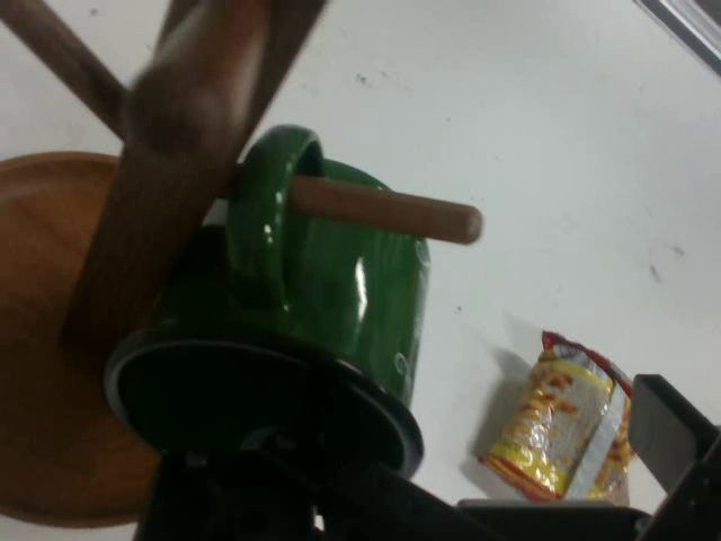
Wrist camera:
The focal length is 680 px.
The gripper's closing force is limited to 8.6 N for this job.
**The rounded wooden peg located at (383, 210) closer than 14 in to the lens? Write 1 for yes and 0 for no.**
1

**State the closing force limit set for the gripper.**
8.6 N

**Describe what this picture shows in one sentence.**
A green mug hangs by its handle from a peg of a brown wooden stand with a round base, next to a small shiny snack packet on a white surface, with black gripper parts at the bottom edge.

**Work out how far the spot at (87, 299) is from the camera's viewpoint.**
8.5 in.

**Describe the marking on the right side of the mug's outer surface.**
Pale, curly swirl marks

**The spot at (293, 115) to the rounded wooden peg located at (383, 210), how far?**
9.0 in.

